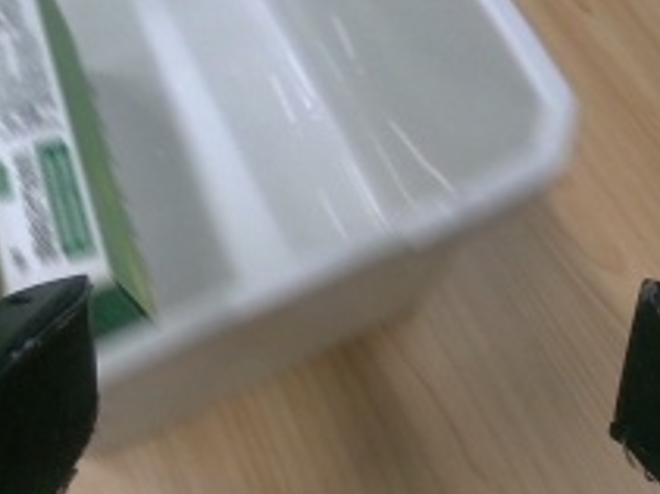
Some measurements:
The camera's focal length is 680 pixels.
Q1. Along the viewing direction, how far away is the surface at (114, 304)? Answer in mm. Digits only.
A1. 172

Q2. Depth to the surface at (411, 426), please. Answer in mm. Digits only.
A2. 257

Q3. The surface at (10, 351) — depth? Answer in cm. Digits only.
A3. 7.2

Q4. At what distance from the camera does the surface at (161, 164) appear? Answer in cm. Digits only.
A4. 29.3

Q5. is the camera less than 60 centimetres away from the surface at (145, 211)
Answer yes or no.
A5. yes

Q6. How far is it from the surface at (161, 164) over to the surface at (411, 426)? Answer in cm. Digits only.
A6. 15.2

